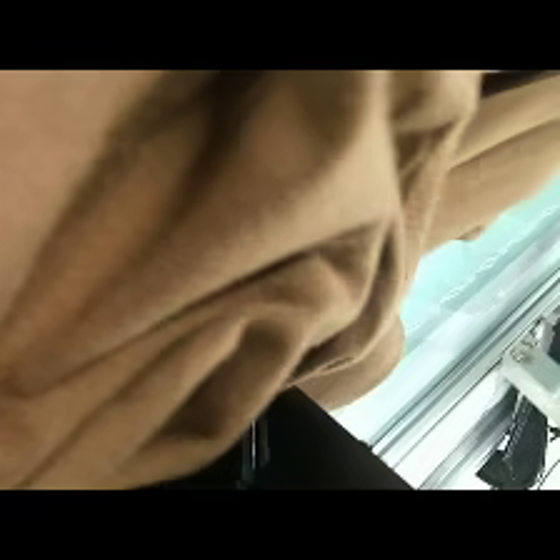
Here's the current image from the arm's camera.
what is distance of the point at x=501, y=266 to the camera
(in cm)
38.6
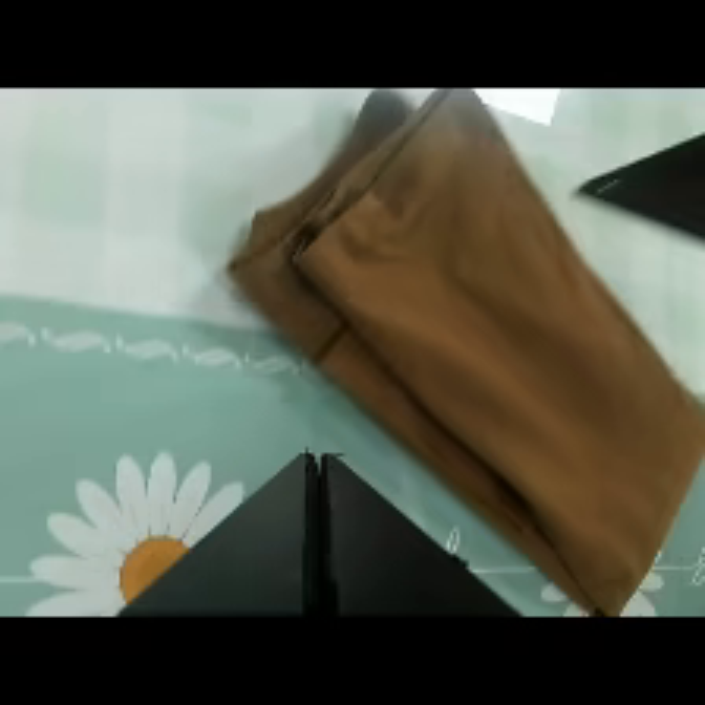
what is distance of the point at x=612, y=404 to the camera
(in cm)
48.4
